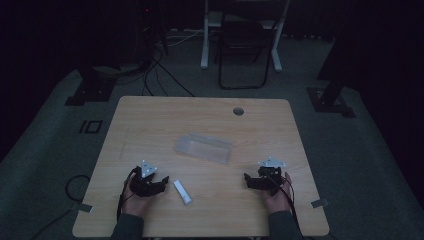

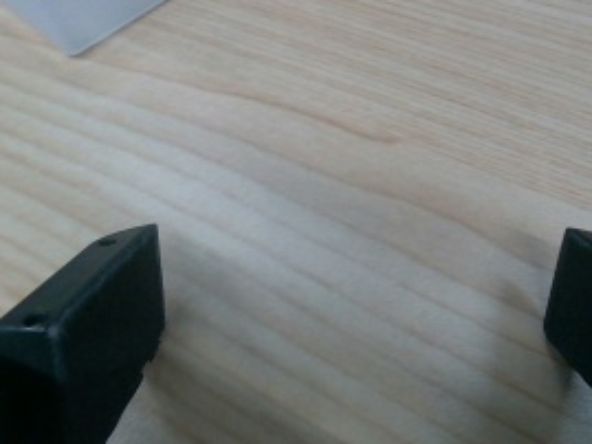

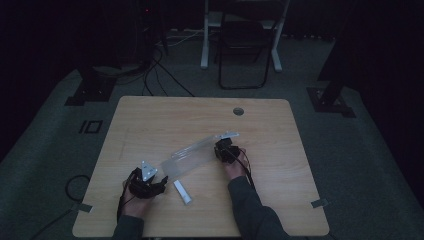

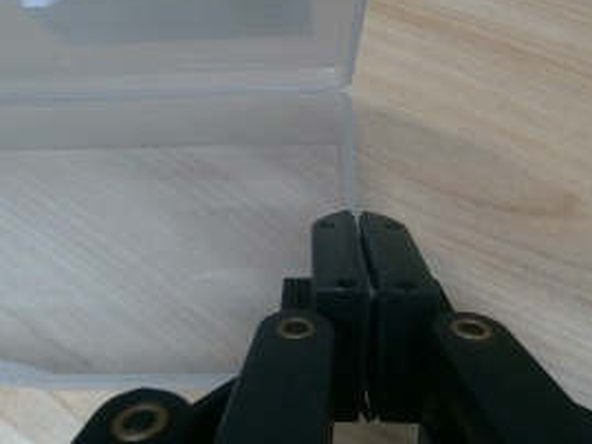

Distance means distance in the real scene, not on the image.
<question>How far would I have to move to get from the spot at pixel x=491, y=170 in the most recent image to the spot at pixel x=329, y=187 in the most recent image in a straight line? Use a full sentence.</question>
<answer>Measured point to point, the spot at pixel x=491, y=170 in the most recent image and the spot at pixel x=329, y=187 in the most recent image are 45 mm apart.</answer>
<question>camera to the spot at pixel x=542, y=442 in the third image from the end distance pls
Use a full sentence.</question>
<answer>The range from the camera to the spot at pixel x=542, y=442 in the third image from the end is 87 mm.</answer>
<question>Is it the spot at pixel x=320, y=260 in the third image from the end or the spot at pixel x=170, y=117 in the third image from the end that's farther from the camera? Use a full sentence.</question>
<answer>Comparing the spot at pixel x=320, y=260 in the third image from the end with the spot at pixel x=170, y=117 in the third image from the end, the object at greater depth is the spot at pixel x=170, y=117 in the third image from the end.</answer>
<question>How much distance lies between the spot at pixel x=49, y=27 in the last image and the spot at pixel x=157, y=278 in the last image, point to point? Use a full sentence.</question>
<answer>The actual distance between the spot at pixel x=49, y=27 in the last image and the spot at pixel x=157, y=278 in the last image is close to 81 mm.</answer>
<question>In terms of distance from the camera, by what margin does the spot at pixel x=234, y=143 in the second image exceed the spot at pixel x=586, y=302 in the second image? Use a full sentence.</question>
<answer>The distance from the camera to the spot at pixel x=234, y=143 in the second image minus the distance to the spot at pixel x=586, y=302 in the second image comes out to 46 mm.</answer>
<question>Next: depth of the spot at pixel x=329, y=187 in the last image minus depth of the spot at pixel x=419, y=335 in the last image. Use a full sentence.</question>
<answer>The spot at pixel x=329, y=187 in the last image is farther from the camera than the spot at pixel x=419, y=335 in the last image by 58 mm.</answer>
